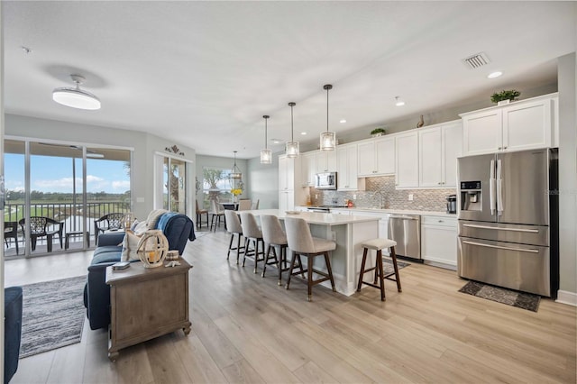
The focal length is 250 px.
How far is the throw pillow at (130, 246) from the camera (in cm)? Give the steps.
Opposite edges: (131, 231), (128, 261)
Real size ≈ 29.2 cm
Size in pixels = √((131 − 128)² + (261 − 231)²) = 30 px
Distance from the camera = focal length × real size / size in pixels = 250 × 29.2 / 30 = 243.3 cm
